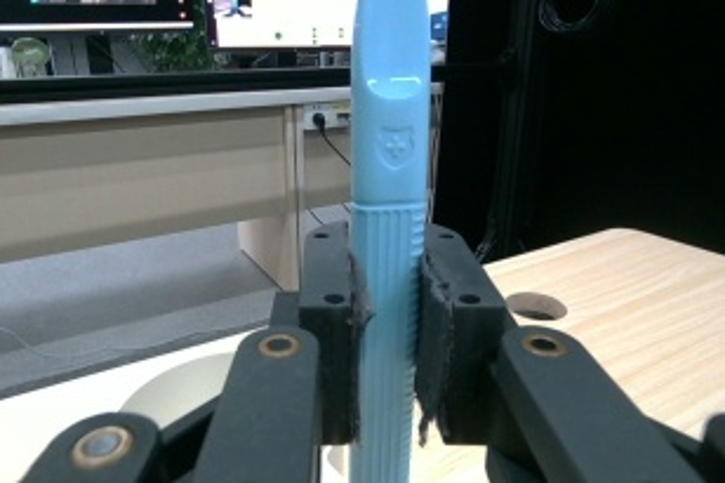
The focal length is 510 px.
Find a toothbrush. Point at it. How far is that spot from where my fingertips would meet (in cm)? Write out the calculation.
Where the fingertips would meet: at (382, 262), depth ≈ 11.4 cm
Toothbrush: at (389, 69), depth ≈ 8.3 cm
Ahead = object depth − fingertip depth = 8.3 − 11.4 = -3.1 cm
Right of the fingertips ≈ -0.1 cm
Down from the fingertips ≈ -3.3 cm
Total distance = √(ahead² + right² + down²) = √((-3.1)² + (-0.1)² + (-3.3)²) = 4.5 cm
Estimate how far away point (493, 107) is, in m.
1.414
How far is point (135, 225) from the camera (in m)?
1.491
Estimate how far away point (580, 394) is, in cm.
6.2
